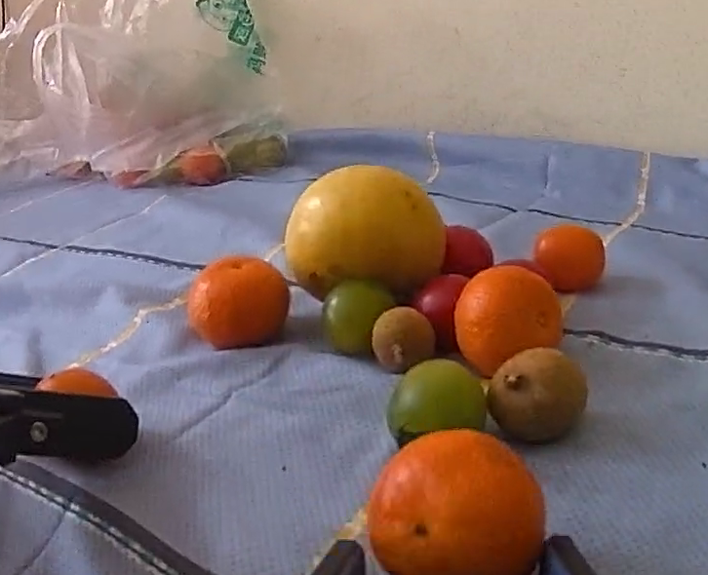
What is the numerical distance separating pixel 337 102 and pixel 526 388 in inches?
17.85

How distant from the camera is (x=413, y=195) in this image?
0.916 feet

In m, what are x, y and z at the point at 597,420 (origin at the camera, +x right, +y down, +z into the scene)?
(0.075, 0.041, 0.215)

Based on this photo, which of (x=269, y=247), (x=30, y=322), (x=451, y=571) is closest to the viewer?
(x=451, y=571)

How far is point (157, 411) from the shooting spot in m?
0.250

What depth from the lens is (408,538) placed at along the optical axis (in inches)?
5.14

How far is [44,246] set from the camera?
1.513 feet

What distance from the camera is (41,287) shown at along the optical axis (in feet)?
1.218

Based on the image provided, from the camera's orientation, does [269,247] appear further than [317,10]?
No

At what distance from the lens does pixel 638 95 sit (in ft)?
1.553

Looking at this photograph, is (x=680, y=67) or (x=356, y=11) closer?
(x=680, y=67)

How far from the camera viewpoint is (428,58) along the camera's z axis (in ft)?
1.806

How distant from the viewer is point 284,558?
175 millimetres

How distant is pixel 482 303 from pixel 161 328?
146mm

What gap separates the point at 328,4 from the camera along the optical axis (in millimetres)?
579

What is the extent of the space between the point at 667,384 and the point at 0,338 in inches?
11.60

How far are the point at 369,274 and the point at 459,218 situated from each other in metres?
0.158

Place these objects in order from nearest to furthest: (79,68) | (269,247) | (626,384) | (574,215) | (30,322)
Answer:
(626,384)
(30,322)
(269,247)
(574,215)
(79,68)

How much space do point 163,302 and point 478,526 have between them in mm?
237

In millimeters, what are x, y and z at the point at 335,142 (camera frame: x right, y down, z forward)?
(-16, -121, 600)

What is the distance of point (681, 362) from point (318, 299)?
144 millimetres

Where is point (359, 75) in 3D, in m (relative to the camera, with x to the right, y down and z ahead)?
(0.001, -0.176, 0.589)

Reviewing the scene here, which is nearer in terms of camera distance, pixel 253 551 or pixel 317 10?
pixel 253 551
